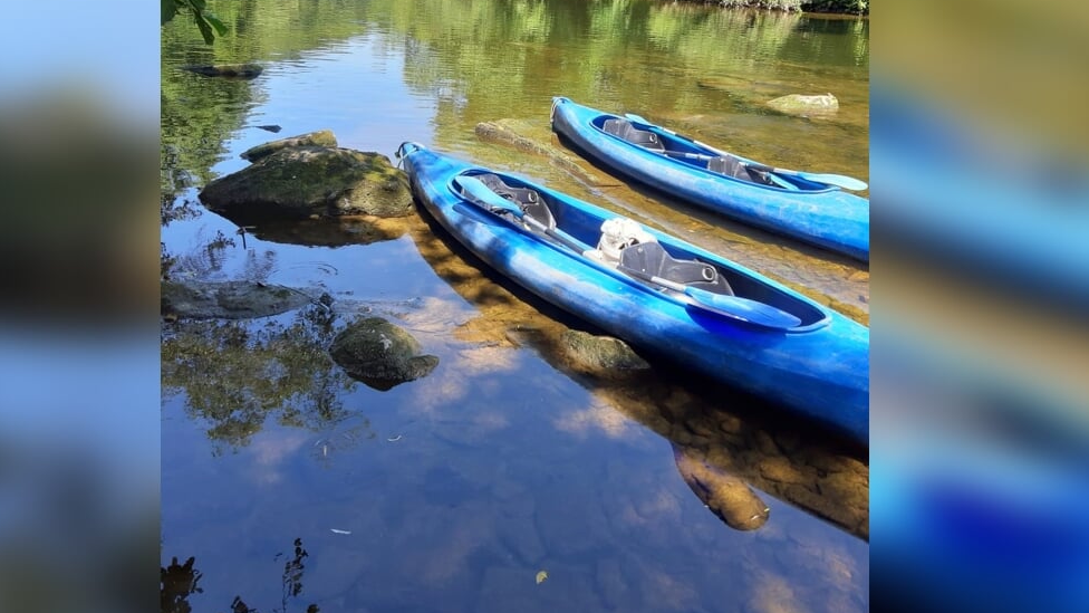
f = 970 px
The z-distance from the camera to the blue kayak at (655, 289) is 4.53 meters.
